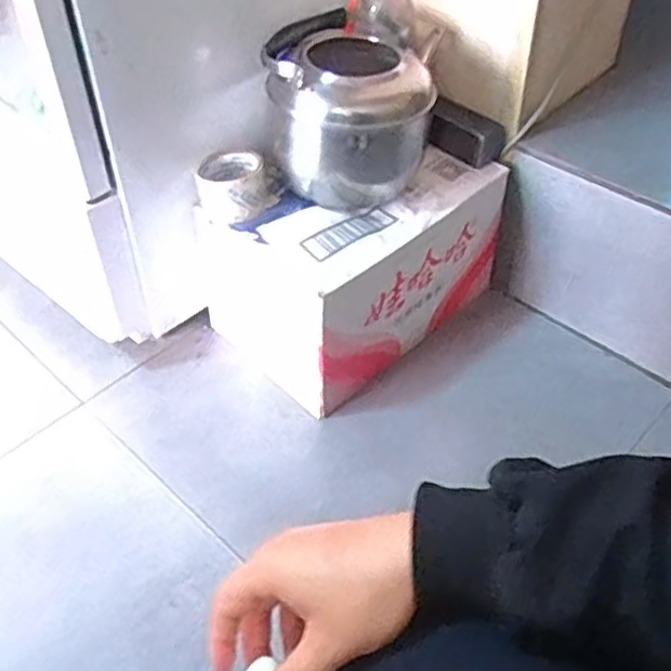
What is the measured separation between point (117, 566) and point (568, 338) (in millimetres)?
767

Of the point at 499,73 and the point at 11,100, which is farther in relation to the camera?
the point at 499,73

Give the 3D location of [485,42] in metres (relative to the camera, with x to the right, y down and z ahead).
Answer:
(0.226, -0.442, 1.125)

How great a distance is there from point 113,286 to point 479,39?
2.142 feet

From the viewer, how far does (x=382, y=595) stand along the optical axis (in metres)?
0.372

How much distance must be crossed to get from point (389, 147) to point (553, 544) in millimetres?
712

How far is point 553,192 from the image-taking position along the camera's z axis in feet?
3.674

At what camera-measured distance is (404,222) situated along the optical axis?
1031 mm

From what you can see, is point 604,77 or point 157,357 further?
point 604,77

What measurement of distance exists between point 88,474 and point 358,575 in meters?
0.697

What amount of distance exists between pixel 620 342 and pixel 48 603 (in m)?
0.876

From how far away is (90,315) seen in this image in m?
1.113

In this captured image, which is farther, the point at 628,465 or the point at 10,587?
the point at 10,587

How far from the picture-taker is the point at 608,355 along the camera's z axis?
119.7 cm

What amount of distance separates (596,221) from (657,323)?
0.173 metres

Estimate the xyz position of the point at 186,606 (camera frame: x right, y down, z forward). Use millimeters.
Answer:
(-171, 310, 874)

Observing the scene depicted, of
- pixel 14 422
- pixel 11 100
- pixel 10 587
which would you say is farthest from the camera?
pixel 14 422

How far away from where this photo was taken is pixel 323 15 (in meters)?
1.076

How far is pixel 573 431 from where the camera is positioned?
43.32 inches

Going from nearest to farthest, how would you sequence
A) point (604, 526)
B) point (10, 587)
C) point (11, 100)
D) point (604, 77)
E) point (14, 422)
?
point (604, 526) → point (10, 587) → point (11, 100) → point (14, 422) → point (604, 77)

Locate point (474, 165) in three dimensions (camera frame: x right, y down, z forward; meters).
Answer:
(0.212, -0.261, 1.146)

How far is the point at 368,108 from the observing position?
3.083 feet

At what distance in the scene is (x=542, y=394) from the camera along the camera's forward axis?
1.133 meters
